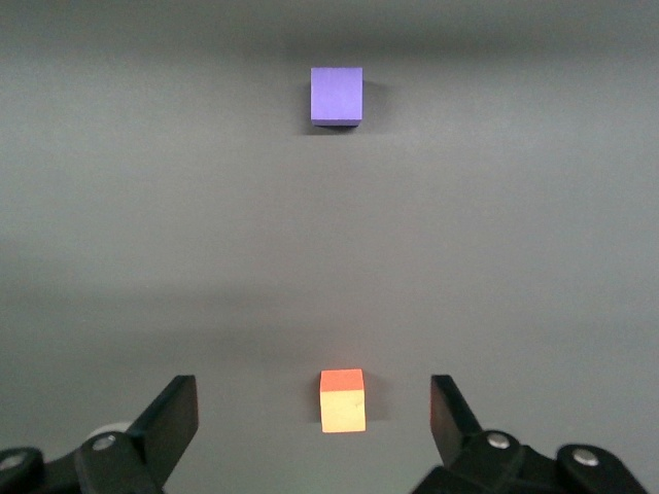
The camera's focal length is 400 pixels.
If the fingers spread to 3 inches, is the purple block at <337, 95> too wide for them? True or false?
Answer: false
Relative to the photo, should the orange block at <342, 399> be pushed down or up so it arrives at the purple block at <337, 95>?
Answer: up
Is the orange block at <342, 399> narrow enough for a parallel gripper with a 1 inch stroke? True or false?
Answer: false
